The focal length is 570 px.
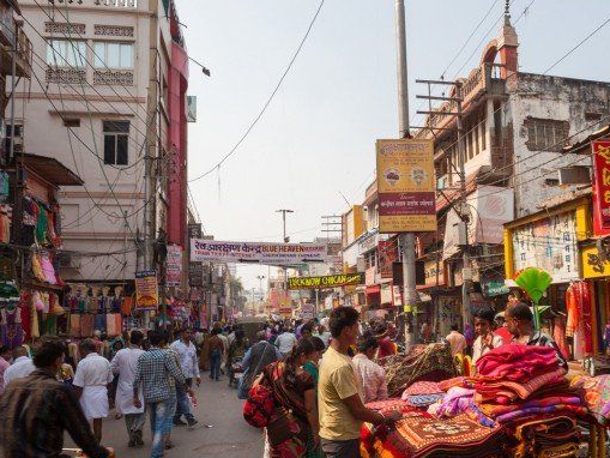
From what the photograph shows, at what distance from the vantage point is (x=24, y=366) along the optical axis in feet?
28.1

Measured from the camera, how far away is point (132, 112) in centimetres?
2531

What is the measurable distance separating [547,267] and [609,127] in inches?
209

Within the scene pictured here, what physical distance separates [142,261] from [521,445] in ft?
70.8

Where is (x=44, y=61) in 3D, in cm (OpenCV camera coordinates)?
(-1064, -683, 2568)

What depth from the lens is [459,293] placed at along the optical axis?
28156mm

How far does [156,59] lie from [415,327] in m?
17.7

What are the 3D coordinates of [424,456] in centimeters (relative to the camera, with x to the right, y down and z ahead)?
(85, 161, 382)

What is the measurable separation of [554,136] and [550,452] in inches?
940

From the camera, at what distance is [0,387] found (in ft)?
31.8

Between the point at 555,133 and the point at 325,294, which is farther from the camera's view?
the point at 325,294

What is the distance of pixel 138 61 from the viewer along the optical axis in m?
25.8

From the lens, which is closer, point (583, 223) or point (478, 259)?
point (583, 223)

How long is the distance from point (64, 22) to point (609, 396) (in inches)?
1053

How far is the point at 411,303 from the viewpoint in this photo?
1306 cm

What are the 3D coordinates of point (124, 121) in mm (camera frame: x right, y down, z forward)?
(-7450, -4397, 25337)

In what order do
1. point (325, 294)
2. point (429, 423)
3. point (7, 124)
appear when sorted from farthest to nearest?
point (325, 294)
point (7, 124)
point (429, 423)

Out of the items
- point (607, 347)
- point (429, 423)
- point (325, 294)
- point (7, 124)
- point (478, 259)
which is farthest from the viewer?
point (325, 294)

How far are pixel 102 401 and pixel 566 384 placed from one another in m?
7.01

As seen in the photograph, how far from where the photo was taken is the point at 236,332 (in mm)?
20235

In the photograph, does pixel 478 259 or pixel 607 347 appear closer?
pixel 607 347

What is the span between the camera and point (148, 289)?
2161 cm

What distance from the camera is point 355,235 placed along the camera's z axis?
52.8m
